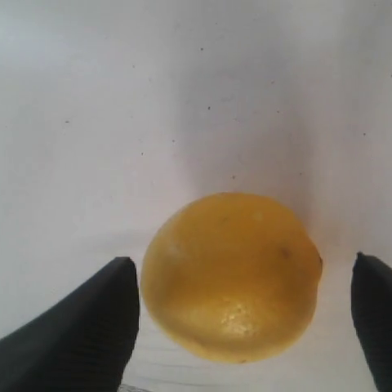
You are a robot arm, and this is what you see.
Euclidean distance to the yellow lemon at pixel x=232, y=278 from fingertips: 7 millimetres.
